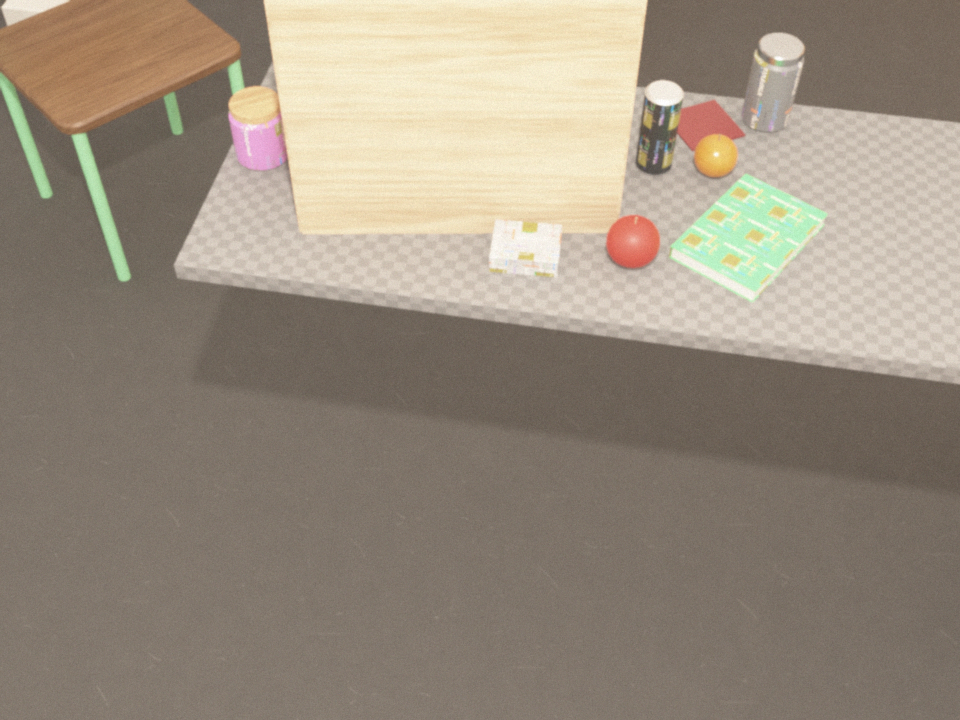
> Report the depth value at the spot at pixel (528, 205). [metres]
1.60
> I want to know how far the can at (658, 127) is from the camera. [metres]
1.64
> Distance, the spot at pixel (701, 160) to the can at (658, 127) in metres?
0.09
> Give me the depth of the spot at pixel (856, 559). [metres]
2.29
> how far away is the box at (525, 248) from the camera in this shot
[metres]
1.58
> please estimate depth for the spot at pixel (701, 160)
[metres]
1.68
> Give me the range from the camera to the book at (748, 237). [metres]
1.60
